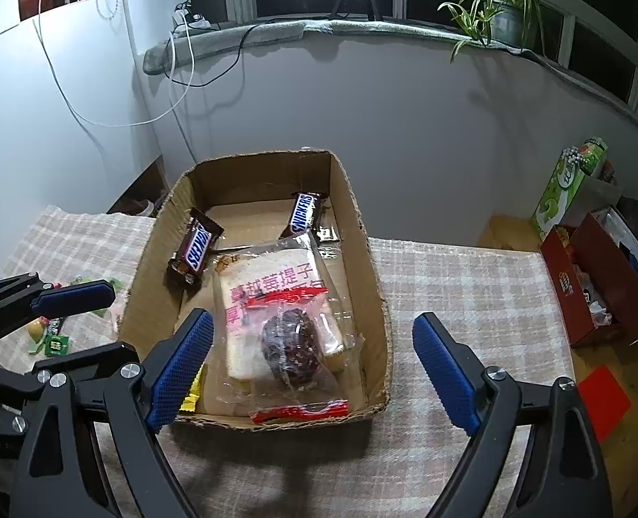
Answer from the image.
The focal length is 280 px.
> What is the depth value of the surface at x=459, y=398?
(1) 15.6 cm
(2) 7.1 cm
2
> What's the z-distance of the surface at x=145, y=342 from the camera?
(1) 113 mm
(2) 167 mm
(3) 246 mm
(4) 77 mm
2
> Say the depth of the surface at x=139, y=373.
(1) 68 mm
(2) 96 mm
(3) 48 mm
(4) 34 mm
1
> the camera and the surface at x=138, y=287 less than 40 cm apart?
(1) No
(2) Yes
2
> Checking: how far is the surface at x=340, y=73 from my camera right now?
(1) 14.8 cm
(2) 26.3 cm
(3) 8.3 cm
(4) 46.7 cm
4
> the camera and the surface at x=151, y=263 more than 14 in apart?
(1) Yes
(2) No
2
